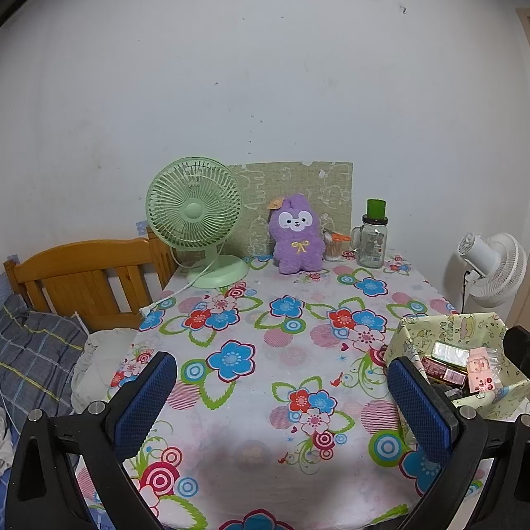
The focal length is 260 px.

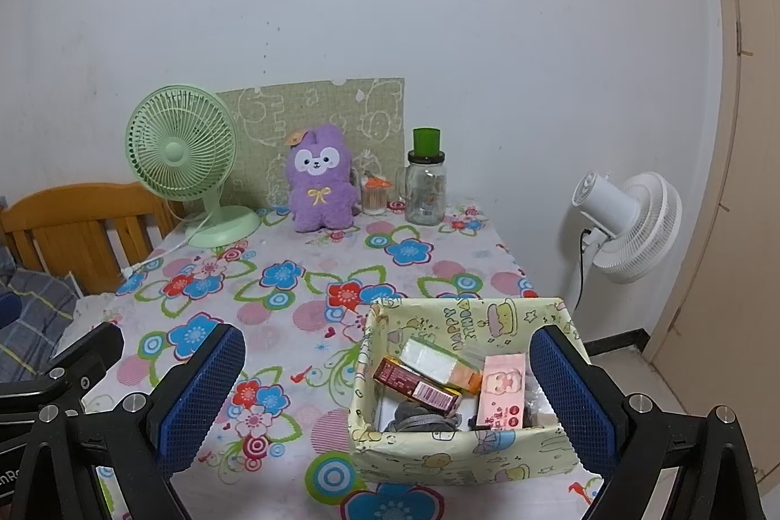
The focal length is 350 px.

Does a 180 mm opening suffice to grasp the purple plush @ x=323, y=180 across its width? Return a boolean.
true
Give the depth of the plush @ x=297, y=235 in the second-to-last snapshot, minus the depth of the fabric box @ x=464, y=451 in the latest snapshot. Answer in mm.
454
